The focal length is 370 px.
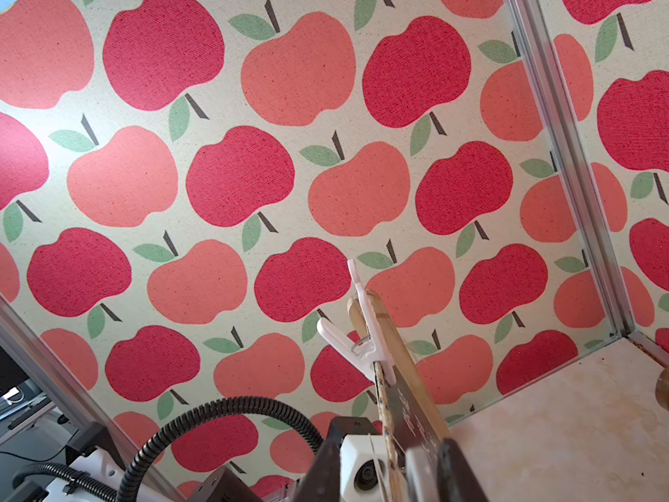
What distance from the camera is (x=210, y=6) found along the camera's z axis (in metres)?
0.59

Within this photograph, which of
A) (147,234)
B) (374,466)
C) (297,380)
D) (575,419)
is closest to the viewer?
(374,466)

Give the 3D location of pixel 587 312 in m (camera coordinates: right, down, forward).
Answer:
(0.538, 0.120, 0.706)

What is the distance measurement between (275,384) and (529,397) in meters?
0.51

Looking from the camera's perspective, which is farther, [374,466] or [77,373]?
[77,373]

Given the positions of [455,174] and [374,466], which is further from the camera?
[455,174]

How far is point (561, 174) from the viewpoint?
63.0 cm

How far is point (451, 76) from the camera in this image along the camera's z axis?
59.7 cm

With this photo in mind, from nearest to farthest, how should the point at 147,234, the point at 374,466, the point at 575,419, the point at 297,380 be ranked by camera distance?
the point at 374,466
the point at 575,419
the point at 147,234
the point at 297,380

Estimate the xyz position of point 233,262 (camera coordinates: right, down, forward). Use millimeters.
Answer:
(-180, 19, 710)

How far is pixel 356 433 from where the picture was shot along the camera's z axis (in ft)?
0.78

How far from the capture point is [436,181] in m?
0.65

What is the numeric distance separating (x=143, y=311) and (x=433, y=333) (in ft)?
1.87

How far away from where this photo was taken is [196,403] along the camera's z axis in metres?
0.81

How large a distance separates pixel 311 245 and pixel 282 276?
8.1 centimetres

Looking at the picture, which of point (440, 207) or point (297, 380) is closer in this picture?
point (440, 207)

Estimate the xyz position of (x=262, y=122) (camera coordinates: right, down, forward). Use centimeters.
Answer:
(-11.5, -20.1, 63.4)

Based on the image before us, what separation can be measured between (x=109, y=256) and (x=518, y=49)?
31.33 inches

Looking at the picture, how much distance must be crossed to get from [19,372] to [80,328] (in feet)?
0.78

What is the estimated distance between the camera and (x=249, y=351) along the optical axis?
764mm

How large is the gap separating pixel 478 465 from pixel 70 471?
1.880 feet

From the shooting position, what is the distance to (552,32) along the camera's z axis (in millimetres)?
537

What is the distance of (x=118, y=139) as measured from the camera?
2.169 ft
